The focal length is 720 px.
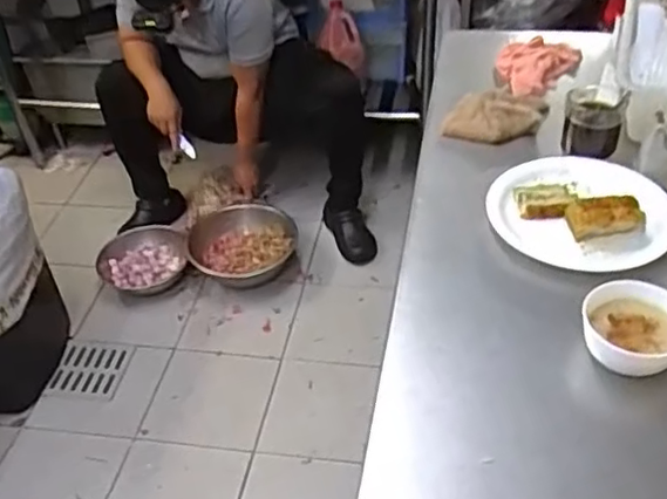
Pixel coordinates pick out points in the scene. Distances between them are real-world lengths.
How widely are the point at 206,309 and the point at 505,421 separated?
1.590 metres

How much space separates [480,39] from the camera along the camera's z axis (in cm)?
147.8

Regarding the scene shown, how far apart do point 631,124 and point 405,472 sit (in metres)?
0.663

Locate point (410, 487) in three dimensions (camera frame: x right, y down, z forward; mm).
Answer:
(70, 215, 632)

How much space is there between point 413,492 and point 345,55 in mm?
2044

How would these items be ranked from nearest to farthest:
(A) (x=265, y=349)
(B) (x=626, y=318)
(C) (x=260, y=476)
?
(B) (x=626, y=318) < (C) (x=260, y=476) < (A) (x=265, y=349)

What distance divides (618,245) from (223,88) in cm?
165.9

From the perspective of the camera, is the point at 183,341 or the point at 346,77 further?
the point at 346,77

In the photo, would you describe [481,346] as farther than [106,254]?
No

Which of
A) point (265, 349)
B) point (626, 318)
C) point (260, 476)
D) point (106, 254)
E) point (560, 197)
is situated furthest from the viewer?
point (106, 254)

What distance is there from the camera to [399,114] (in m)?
2.614

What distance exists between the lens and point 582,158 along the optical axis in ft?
3.320

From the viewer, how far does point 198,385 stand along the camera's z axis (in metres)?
1.941

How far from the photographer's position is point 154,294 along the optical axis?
223.3cm

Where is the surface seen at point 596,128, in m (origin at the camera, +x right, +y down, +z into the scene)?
(0.363, -0.166, 1.010)

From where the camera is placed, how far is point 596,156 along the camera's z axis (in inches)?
40.68

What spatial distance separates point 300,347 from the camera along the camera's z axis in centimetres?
201.9

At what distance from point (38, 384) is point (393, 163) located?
141.0 centimetres

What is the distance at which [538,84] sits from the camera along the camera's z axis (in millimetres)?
1227

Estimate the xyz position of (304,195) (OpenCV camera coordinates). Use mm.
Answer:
(-110, -202, 2762)

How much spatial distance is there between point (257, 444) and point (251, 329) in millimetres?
427

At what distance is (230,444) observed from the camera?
69.96 inches

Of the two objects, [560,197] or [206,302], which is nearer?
[560,197]
